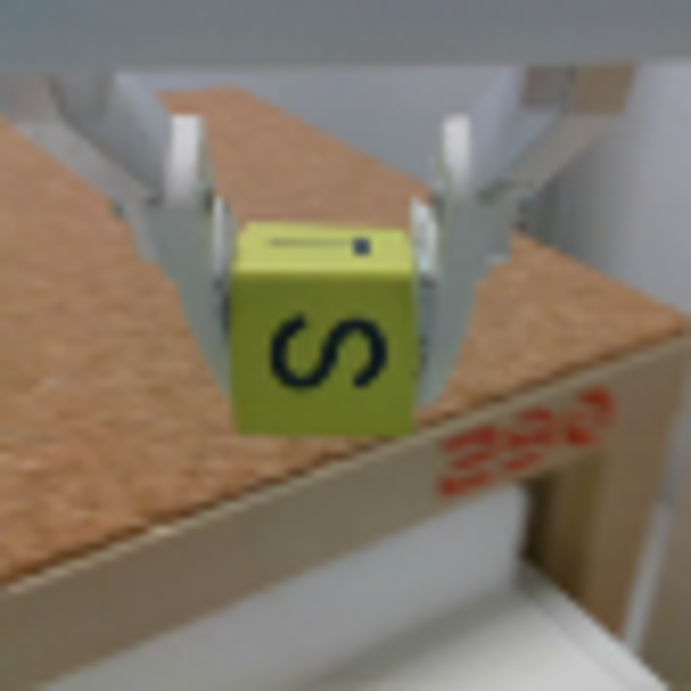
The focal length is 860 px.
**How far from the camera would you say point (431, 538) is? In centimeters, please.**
Approximately 31.7 centimeters.

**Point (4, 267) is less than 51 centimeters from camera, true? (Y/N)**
Y.

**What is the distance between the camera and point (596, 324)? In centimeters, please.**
I'd say 32.4 centimeters.

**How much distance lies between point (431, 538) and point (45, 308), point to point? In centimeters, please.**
Straight line: 16.7 centimeters.

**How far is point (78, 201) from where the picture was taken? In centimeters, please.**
It's roughly 41.7 centimeters from the lens.

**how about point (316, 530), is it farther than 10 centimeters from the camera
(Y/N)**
Y.

